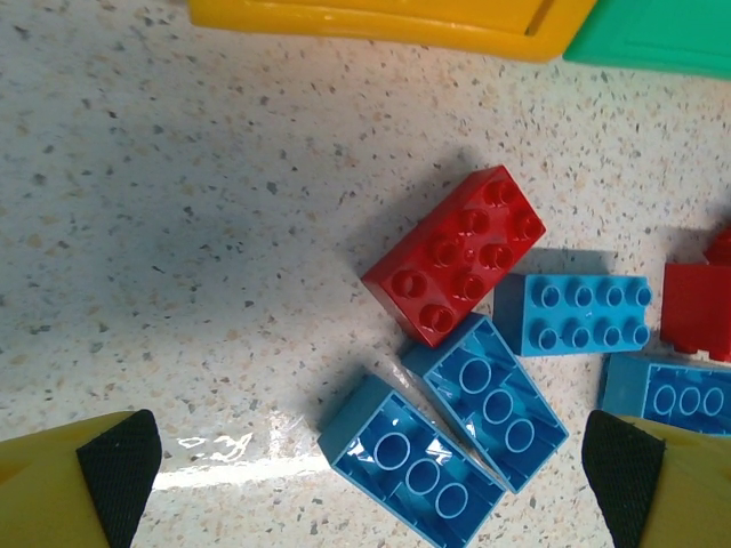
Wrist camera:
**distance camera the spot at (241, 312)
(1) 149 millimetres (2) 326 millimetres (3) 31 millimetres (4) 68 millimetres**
(1) 149 millimetres

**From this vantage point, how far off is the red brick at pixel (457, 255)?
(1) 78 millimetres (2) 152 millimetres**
(2) 152 millimetres

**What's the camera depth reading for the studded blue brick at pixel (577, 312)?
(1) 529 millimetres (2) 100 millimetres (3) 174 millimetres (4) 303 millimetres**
(3) 174 millimetres

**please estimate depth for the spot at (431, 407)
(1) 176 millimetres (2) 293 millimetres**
(1) 176 millimetres

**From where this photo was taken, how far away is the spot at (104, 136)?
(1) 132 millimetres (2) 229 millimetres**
(1) 132 millimetres

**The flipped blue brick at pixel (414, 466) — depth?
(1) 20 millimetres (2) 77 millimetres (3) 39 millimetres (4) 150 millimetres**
(4) 150 millimetres

